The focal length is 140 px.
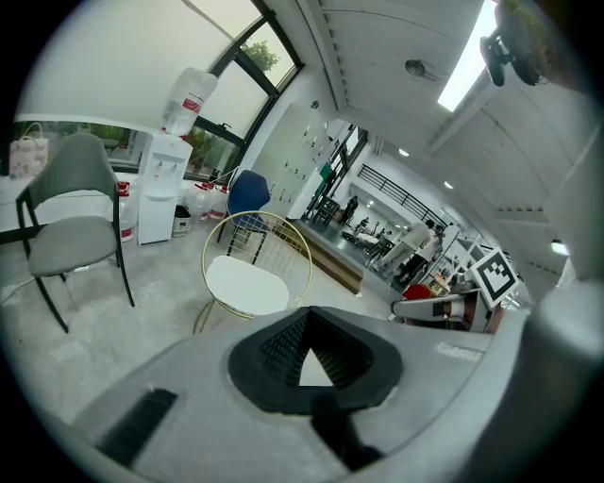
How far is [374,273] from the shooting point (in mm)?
2744

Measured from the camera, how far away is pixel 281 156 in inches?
62.50

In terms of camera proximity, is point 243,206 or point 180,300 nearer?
point 180,300

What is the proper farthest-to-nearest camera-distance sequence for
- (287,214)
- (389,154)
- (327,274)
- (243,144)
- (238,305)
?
(389,154) → (287,214) → (327,274) → (243,144) → (238,305)

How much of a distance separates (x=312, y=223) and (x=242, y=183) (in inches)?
94.62

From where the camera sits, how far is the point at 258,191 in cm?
142.5

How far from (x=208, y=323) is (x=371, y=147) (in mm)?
8857

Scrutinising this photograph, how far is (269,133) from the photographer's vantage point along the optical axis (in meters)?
1.605

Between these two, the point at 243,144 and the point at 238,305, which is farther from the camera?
the point at 243,144

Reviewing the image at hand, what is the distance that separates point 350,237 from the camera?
4501 millimetres

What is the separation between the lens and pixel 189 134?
1050 mm

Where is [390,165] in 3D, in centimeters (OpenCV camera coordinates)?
(447.7, -395.0, 643.7)

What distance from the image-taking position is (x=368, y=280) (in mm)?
2647

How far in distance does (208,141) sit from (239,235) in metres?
1.227

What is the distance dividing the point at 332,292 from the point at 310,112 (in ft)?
7.668

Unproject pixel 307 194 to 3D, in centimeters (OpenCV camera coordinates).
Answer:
(2.7, -86.2, 265.4)

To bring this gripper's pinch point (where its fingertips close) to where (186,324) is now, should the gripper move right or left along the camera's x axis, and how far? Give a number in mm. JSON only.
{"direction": "left", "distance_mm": 711}

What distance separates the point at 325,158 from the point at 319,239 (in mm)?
1551

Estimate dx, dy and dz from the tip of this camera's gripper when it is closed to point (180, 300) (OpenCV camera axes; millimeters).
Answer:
(-822, 343, 602)

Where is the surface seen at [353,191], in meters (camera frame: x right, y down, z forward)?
(2.404, -2.469, 6.807)

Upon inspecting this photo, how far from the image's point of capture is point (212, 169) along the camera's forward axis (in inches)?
64.40

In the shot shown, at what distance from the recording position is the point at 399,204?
21.010 feet

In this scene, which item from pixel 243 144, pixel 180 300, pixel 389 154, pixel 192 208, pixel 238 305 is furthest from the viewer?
pixel 389 154

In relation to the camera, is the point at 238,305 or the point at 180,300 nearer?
the point at 238,305

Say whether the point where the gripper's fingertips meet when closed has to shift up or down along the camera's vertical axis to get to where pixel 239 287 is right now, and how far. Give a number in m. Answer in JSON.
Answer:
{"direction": "down", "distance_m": 0.155}

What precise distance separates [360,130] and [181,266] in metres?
7.058

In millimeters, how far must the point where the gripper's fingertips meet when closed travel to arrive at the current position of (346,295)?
2104
